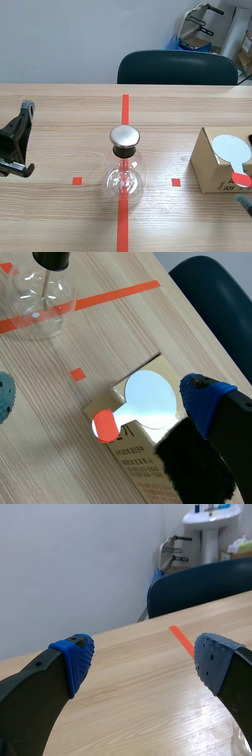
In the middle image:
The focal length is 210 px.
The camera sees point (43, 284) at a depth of 237 mm.
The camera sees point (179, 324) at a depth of 491 mm.
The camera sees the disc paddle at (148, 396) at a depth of 238 mm.
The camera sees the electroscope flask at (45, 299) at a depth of 249 mm.
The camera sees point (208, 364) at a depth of 480 mm.
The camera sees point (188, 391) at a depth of 107 mm.
